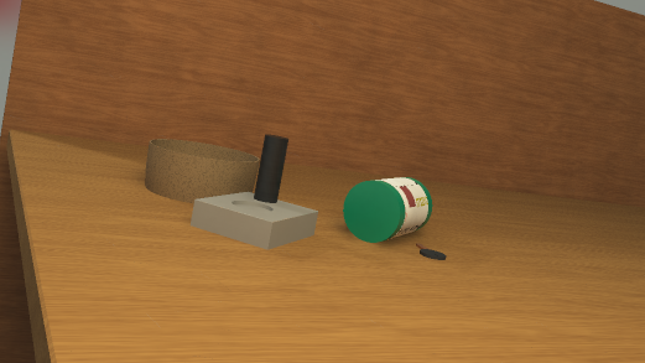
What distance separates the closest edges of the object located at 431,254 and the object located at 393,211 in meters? 0.016
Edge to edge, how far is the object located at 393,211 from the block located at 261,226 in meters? 0.041
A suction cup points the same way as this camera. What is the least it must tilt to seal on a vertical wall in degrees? 8
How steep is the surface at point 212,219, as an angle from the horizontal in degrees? 90
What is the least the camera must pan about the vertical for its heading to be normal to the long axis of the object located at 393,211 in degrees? 62
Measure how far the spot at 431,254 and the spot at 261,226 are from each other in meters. 0.194
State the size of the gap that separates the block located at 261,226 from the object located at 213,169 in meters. 0.029
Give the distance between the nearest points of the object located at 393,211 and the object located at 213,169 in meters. 0.118
